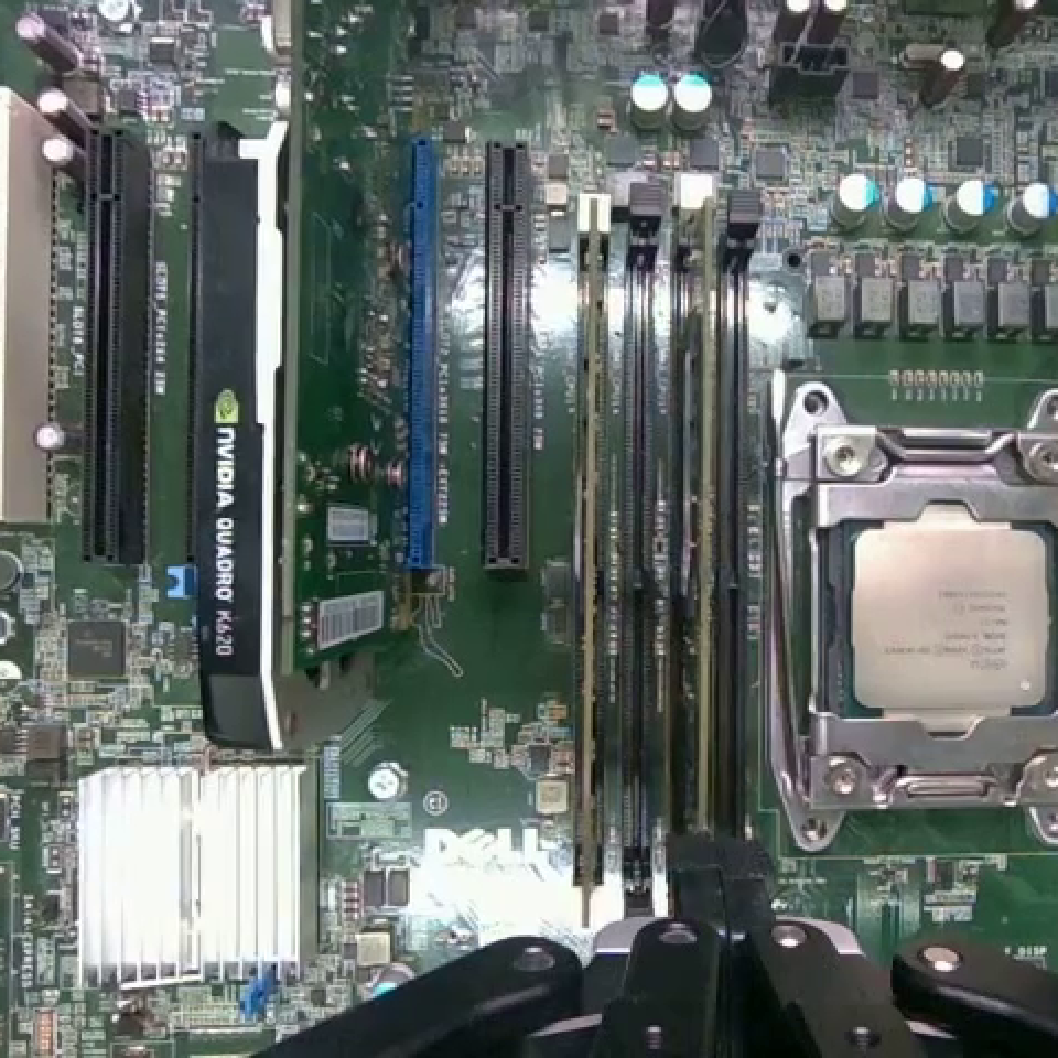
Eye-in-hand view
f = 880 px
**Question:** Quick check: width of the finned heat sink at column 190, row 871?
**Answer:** Approx. 4.3 cm

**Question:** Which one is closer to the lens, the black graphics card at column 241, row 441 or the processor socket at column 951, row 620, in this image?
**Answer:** The black graphics card

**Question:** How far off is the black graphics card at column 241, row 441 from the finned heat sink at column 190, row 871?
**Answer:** Approx. 10.5 cm

